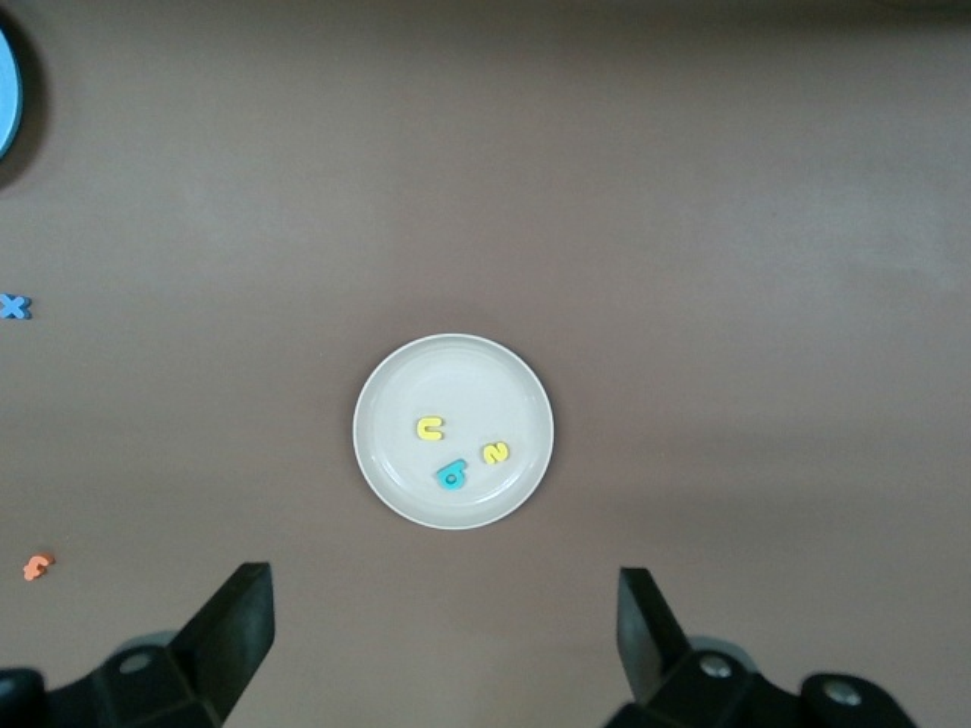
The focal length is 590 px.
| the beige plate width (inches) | 8 |
